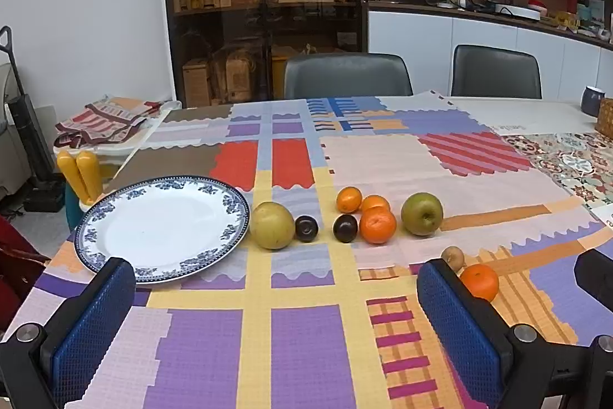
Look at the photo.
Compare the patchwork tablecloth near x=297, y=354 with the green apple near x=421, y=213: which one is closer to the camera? patchwork tablecloth
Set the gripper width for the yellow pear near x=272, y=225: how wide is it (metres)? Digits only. 0.05
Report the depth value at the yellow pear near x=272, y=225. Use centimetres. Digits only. 34
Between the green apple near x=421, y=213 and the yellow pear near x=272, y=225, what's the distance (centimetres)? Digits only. 16
